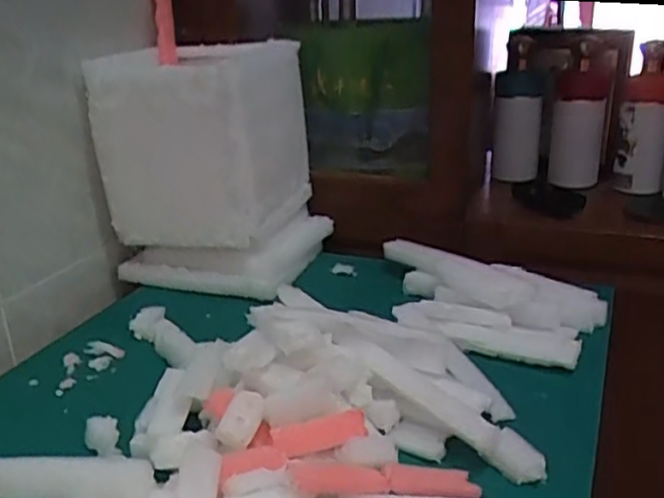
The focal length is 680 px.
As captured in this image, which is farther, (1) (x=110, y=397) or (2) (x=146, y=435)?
(1) (x=110, y=397)

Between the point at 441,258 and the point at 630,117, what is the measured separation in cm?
31.9

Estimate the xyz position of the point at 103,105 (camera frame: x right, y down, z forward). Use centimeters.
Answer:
(-26.2, -16.5, 78.3)

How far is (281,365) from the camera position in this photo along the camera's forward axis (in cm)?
59.7

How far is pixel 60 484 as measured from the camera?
0.511 meters

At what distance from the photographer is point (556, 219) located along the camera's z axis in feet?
2.982

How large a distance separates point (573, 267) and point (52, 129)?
0.674 meters

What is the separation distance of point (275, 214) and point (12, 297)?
321mm

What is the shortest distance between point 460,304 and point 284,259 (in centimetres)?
25.5

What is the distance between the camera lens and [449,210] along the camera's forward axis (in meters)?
0.890

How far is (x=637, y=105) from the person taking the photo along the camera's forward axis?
0.858 metres

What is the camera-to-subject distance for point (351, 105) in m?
0.972

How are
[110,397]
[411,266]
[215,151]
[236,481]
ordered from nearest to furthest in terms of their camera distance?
[236,481] < [110,397] < [215,151] < [411,266]

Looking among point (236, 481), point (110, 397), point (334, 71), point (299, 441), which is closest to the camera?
point (236, 481)

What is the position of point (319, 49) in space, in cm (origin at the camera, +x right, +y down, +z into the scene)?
(-1.7, -28.1, 95.8)

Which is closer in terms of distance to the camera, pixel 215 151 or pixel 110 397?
pixel 110 397

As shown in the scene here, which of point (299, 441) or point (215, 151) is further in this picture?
point (215, 151)

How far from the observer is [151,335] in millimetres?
762

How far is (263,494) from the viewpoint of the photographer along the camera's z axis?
48.7 cm

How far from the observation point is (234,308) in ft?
2.731

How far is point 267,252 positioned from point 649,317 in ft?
1.629

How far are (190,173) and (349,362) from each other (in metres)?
0.326

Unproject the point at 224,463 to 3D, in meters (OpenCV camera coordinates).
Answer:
(-0.083, 0.165, 0.524)
